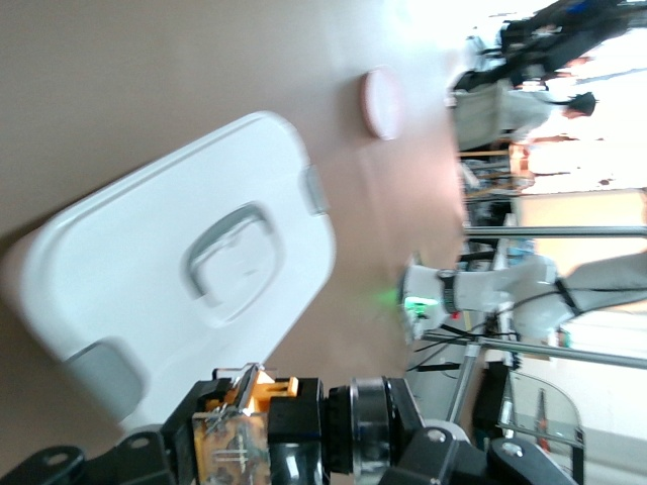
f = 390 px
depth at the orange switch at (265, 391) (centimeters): 13.7
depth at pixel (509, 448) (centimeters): 10.2
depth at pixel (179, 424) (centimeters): 12.2
